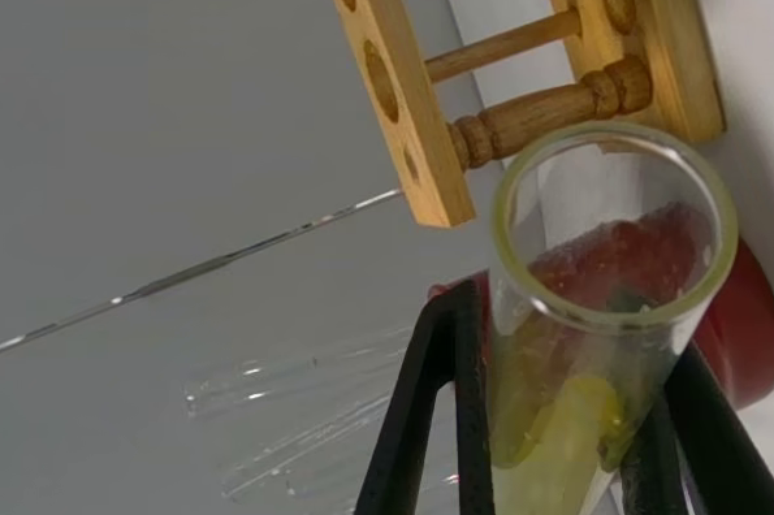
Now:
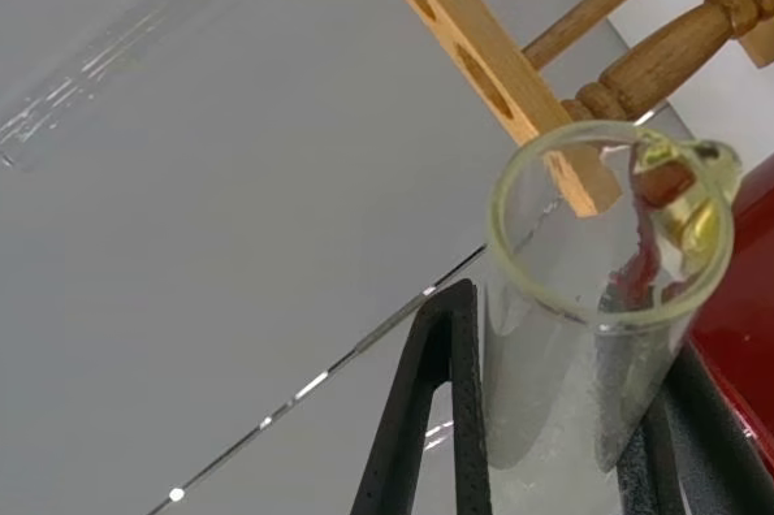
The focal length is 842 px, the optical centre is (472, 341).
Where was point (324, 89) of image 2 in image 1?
[188, 30]
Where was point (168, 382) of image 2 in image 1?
out of view
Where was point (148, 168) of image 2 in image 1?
out of view
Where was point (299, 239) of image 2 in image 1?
[117, 168]
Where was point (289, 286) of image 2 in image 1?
[91, 211]
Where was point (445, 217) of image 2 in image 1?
[271, 193]
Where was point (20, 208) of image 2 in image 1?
out of view
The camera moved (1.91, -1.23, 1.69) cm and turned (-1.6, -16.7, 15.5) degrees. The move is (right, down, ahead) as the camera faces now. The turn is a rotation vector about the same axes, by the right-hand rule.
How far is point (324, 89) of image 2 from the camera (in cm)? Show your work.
Same point in image 1: (188, 30)
Lens distortion: small
Corrected for the turn = (188, 30) rotated by (1.6, 16.7, -15.5) degrees = (369, 75)
Shift in x = 369 − 324 = 45 px
Pixels from centre = 369 − 472 = -103 px
Depth = (focal length × move right − pixels from centre × move ahead) ÷ shift = (842 × 1.91 − (-103) × 1.69) ÷ 45 = (1608.22 − (-174.07)) ÷ 45 = 1782.29 ÷ 45 = 39.6 cm
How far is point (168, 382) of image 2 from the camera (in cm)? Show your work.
Same point in image 1: out of view, so can't triangulate
Depth by eye ≈ 42.7 cm
